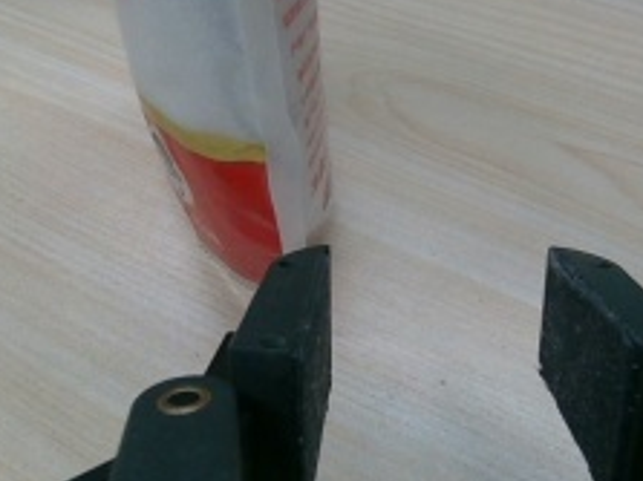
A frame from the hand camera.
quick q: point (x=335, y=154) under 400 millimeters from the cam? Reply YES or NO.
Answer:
YES
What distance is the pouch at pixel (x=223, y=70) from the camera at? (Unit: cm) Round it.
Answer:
11 centimeters
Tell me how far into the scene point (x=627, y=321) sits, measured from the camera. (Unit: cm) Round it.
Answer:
7 centimeters
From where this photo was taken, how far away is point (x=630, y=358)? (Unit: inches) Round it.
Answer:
3 inches
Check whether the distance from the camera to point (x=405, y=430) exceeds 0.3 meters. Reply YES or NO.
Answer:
NO
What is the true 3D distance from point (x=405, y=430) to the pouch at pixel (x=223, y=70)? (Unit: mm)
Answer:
94 millimeters
